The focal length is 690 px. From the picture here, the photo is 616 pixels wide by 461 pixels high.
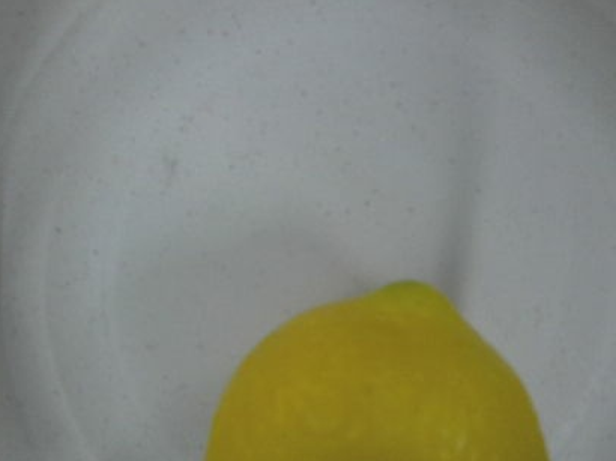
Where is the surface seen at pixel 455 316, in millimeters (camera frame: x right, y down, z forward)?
(32, 18, 147)

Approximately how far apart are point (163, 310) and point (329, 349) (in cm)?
5.2

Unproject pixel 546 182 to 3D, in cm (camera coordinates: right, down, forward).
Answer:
(5.3, -1.1, 15.5)

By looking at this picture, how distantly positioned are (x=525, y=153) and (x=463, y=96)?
19 mm

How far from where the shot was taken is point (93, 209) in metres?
0.155

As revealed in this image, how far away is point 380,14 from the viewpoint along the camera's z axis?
0.154 m

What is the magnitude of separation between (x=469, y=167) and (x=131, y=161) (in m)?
0.075

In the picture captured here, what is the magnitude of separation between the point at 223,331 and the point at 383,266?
0.039m

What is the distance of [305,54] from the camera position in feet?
0.507

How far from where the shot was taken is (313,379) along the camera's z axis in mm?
115

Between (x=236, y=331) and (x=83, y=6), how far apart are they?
0.250ft

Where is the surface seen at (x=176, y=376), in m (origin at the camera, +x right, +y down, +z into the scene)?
(-0.030, 0.033, 0.156)

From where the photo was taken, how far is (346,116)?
155mm

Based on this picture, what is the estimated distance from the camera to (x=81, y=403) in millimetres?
155

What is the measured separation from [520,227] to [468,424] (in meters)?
0.058

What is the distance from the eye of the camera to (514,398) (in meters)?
0.126

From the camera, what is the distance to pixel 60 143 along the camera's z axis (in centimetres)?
15.2

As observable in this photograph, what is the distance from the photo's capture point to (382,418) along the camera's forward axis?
0.111m
